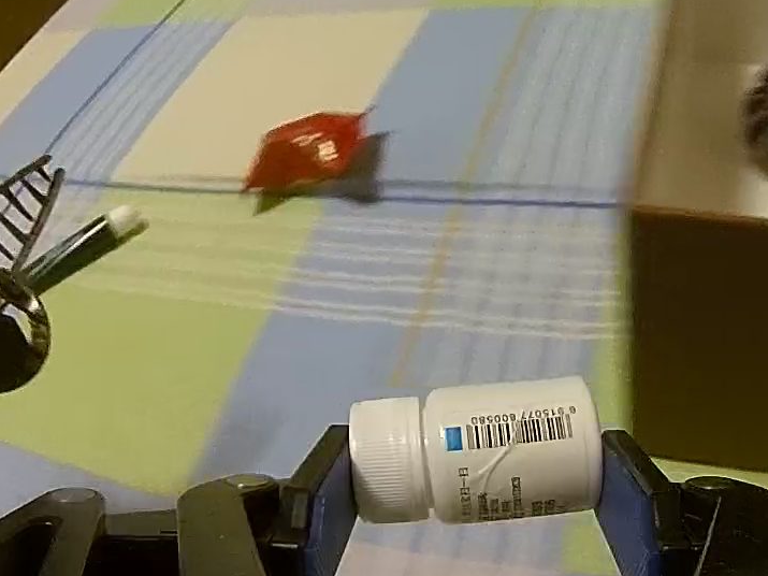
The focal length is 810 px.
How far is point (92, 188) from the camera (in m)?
0.434
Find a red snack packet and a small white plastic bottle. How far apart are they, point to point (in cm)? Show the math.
Red snack packet: at (315, 148), depth: about 38.5 cm
Small white plastic bottle: at (488, 449), depth: about 12.9 cm
Gap across the image: about 11.6 cm
Depth gap = 38.5 - 12.9 = 25.6 cm
Distance = sqrt(gap across the image^2 + depth gap^2) = sqrt(11.6^2 + 25.6^2) = 28.1 cm
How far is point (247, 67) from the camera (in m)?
0.492
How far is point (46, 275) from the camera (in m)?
0.380
